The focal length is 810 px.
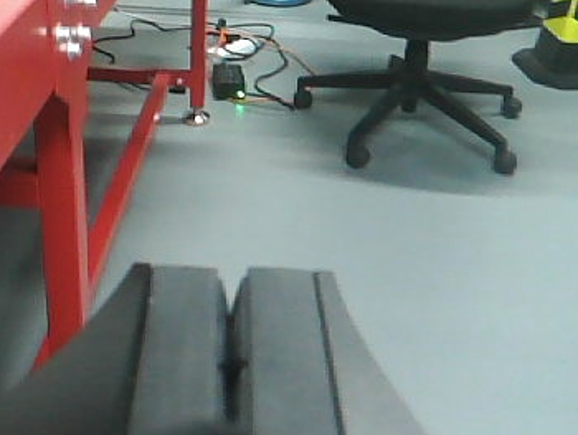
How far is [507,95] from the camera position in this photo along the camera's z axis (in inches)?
94.54

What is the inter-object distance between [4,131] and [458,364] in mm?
1074

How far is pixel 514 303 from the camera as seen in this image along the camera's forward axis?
1654 millimetres

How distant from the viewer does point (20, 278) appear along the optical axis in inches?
62.48

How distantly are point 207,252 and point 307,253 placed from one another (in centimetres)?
21.2

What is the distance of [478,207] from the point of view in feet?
6.440

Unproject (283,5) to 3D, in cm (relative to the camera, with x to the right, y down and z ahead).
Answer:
(-2.0, -85.6, 324.6)

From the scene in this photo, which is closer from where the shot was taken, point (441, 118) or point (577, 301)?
point (577, 301)

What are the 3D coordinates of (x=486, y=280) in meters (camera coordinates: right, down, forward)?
(0.396, 0.123, 1.715)

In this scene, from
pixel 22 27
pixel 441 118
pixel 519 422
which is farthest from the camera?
pixel 441 118

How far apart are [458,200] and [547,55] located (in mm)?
974

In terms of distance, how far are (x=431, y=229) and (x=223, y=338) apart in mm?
1793

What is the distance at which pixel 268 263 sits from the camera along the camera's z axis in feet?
5.579

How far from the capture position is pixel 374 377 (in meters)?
0.098

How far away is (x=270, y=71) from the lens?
2.607 meters

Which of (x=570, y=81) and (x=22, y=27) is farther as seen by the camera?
(x=570, y=81)

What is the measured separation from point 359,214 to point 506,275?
34.7cm

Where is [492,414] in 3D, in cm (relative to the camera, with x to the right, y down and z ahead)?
(32.6, 31.4, 139.2)

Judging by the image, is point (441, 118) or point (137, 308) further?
point (441, 118)

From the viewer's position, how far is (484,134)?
7.009 ft

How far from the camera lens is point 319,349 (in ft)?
0.331

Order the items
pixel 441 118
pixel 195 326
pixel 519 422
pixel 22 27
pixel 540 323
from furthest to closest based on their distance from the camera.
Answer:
1. pixel 441 118
2. pixel 540 323
3. pixel 519 422
4. pixel 22 27
5. pixel 195 326

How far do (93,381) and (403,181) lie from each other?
198.8cm
